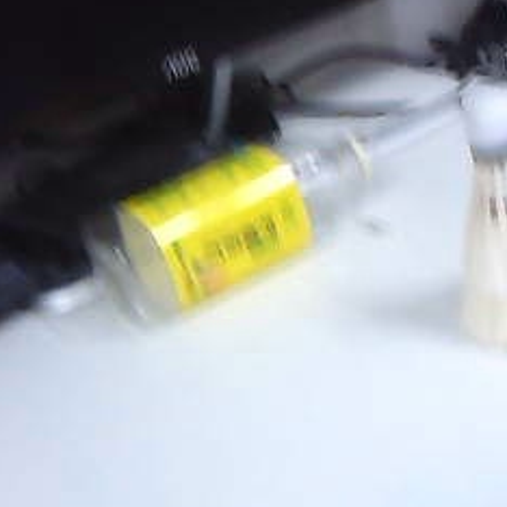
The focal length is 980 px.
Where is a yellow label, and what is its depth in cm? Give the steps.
Pixel: (230, 217)
Edge pixels: (161, 251), (298, 186)
Size in the image = sqrt((298 - 161)**2 + (251 - 186)**2) = 152 px
Physical size ~ 8.1 cm
Distance from the camera = focal length * physical size / size in the image = 980 * 8.1 / 152 = 52.2 cm
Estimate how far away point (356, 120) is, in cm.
70.7
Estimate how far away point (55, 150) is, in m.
0.654
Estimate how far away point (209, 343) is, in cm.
48.8
